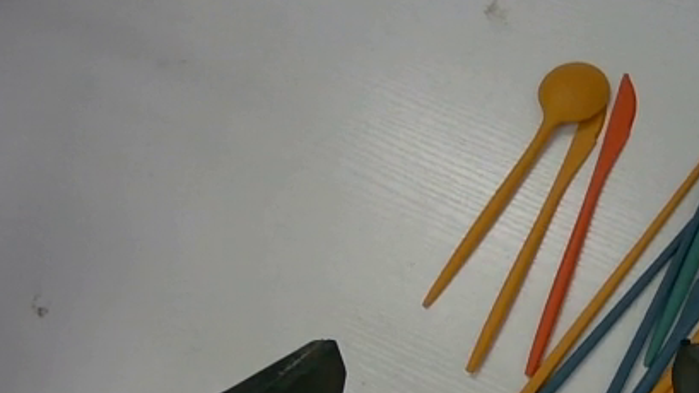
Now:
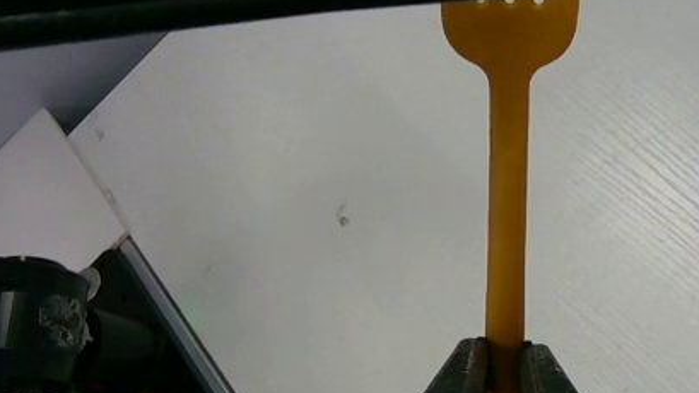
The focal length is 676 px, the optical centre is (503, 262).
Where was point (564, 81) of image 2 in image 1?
[232, 102]
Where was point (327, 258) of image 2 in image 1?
[35, 356]
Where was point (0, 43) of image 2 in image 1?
moved
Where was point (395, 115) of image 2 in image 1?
[69, 185]
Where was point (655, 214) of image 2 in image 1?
[347, 206]
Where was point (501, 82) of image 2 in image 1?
moved
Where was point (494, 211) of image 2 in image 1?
moved
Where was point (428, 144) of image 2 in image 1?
[111, 205]
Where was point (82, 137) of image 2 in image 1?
out of view
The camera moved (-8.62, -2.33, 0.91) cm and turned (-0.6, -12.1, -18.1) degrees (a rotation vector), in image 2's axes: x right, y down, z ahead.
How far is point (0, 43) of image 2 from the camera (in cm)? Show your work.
Same point in image 1: it moved, so can't triangulate
Depth ≈ 7.7 cm
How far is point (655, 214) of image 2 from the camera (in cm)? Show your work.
Same point in image 1: (347, 206)
Lens distortion: small
With the camera's turn undone = (347, 206) rotated by (0.6, 12.1, 18.1) degrees = (516, 178)
Disparity in x = 516 − 655 = -139 px
Pixels from centre = 516 − 503 = 13 px
Depth = (focal length × move right − pixels from centre × move ahead) / disparity = (676 × (-8.62) − 13 × 0.91) / (-139) = (-5827.12 − 11.83) / (-139) = -5838.95 / (-139) = 42.0 cm
